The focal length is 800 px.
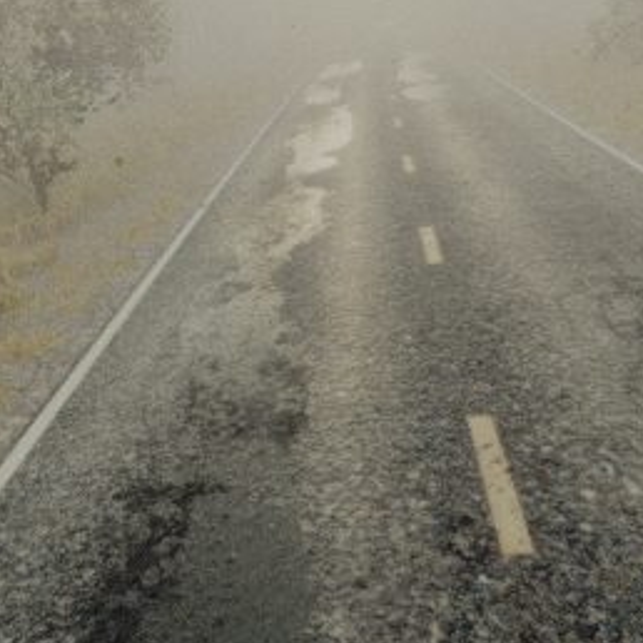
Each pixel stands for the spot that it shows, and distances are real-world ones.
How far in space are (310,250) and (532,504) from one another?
18.9ft

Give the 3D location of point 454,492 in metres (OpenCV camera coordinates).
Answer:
(0.82, 1.02, 5.35)

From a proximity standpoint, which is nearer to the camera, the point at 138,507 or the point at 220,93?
the point at 138,507

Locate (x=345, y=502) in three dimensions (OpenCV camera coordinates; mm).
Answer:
(129, 1094, 5375)

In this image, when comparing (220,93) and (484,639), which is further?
(220,93)

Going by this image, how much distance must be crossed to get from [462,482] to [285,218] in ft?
24.0

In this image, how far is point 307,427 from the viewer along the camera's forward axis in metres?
6.27

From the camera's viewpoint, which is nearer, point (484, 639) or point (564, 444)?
point (484, 639)

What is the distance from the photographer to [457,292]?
844 cm

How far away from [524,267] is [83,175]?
1147 centimetres

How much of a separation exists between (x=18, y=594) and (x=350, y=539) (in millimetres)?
1988

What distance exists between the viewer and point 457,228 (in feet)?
34.6

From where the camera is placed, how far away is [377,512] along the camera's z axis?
5.25m

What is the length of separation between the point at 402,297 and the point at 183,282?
2967 mm

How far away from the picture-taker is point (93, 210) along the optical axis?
1501 centimetres

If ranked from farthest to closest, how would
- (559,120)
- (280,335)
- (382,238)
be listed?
(559,120)
(382,238)
(280,335)

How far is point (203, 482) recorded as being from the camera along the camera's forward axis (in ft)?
19.0

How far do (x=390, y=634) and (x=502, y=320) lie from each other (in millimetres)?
3952

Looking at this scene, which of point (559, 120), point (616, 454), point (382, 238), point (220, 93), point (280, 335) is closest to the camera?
point (616, 454)

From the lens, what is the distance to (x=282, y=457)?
593 centimetres

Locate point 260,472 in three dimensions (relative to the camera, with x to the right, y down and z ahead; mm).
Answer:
(-446, 994, 5796)

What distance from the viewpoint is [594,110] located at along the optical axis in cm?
1893

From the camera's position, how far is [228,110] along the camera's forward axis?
90.0 feet
